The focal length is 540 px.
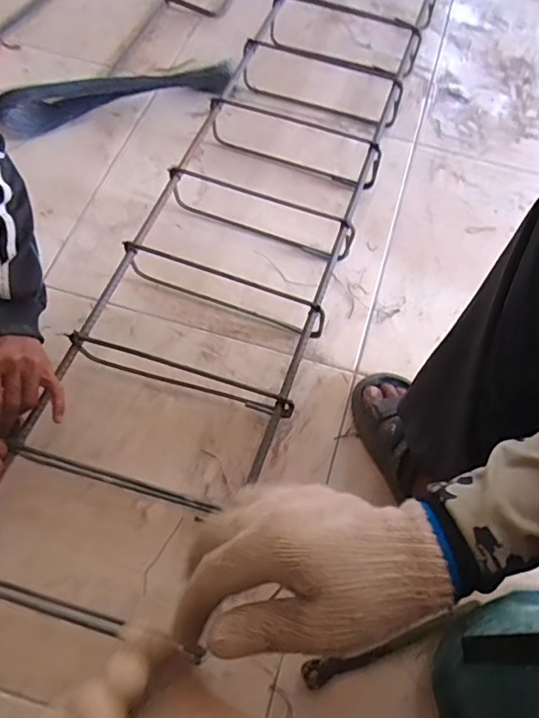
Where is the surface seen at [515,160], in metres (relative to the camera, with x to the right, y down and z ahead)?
(0.461, -0.371, 0.997)

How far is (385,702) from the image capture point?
0.590 meters

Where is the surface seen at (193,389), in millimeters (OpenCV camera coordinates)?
(-107, 44, 770)

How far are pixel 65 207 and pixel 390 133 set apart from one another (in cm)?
59.6

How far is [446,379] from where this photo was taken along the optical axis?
0.572m

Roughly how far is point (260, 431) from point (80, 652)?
0.338 metres

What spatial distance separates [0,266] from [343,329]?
0.458 m

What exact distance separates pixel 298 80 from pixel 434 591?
989 mm

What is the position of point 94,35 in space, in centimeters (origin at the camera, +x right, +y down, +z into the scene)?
(-35.6, -65.8, 113.1)

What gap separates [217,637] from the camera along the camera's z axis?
0.291 meters

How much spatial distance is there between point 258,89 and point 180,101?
0.518 feet

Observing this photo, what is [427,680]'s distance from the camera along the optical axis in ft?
1.980

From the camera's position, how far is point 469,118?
104.5cm

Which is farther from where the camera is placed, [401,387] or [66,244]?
[66,244]

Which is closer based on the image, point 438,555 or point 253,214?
point 438,555

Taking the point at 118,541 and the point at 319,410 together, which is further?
the point at 319,410

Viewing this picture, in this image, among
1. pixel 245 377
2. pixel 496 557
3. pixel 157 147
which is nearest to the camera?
pixel 496 557

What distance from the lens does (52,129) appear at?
0.990 metres

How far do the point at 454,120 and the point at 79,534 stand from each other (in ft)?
3.163

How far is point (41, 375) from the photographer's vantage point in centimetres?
61.0

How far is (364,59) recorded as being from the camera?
1.156m

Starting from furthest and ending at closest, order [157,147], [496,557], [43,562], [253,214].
[157,147]
[253,214]
[43,562]
[496,557]

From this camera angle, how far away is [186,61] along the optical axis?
3.645ft
